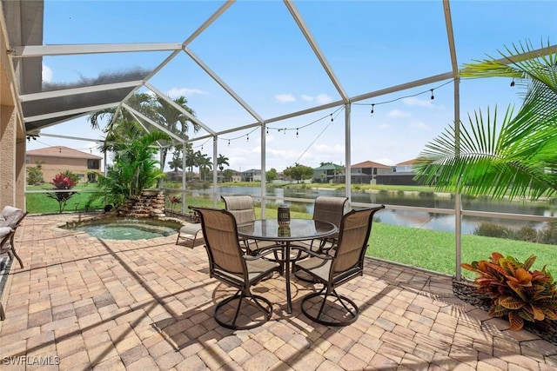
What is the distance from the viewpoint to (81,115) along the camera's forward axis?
8383 mm

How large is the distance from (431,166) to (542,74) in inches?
45.2

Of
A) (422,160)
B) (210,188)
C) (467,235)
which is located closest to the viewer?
(422,160)

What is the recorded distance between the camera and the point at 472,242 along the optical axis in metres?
4.07

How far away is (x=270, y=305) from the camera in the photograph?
286 cm

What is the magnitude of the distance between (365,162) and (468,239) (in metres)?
2.05

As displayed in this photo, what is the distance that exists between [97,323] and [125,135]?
9.30 metres

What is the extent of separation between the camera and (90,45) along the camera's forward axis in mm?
4223

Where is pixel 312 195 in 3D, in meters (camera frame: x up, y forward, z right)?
(-0.23, 5.76, 0.75)

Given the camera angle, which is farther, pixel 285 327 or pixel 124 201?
pixel 124 201

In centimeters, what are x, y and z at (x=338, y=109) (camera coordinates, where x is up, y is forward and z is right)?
(148, 503, 118)

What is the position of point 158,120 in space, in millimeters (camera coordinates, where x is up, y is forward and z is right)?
(2252, 8898, -4128)

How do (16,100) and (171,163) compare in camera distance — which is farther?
(171,163)

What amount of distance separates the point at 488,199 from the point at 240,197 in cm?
364

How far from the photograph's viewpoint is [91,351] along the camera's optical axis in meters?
2.13

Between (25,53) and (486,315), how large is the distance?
6.91m

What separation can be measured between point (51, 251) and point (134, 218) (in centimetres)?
416

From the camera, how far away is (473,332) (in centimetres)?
244

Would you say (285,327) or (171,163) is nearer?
(285,327)

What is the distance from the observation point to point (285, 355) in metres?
2.10

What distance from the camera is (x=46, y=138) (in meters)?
9.21

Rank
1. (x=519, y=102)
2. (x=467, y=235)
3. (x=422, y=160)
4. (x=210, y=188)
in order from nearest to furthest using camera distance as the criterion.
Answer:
(x=519, y=102), (x=422, y=160), (x=467, y=235), (x=210, y=188)

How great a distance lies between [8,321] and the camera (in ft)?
8.45
